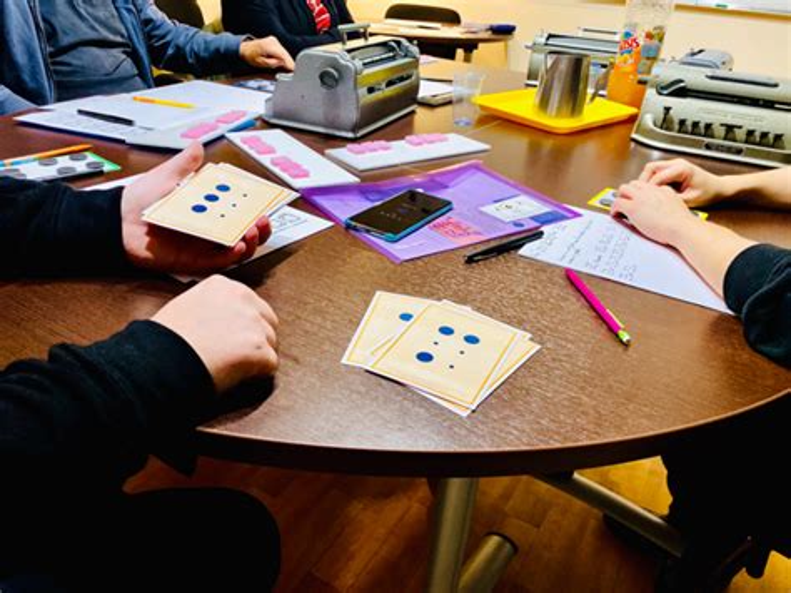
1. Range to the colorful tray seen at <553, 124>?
Roughly 146.0cm from the viewpoint.
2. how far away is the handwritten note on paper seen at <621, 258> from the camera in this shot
Approximately 101.1cm.
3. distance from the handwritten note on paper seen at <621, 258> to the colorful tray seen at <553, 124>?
roughly 51.0cm
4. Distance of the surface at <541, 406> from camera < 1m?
Yes
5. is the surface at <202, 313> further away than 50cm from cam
Yes
